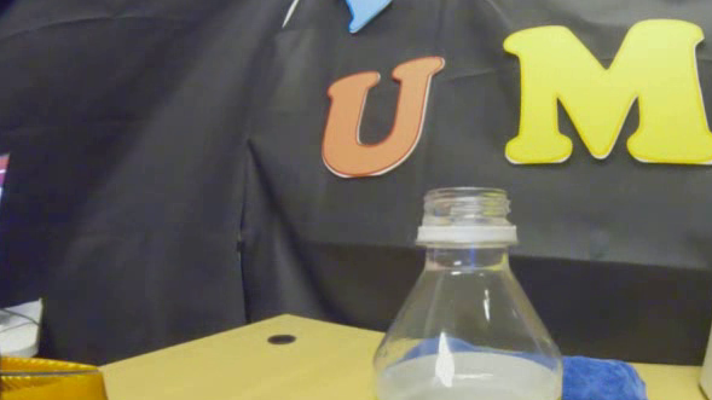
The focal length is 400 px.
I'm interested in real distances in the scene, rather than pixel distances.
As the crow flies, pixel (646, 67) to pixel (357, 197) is 66.3 cm.
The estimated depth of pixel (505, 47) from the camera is 71.4 cm.
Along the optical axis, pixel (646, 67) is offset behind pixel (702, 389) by 22.8 cm.
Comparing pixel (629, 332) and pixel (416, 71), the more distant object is pixel (416, 71).
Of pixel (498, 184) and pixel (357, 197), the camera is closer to pixel (498, 184).
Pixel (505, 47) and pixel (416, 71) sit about 22.0 cm from each other.
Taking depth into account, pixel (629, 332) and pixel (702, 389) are 19.6 cm apart.
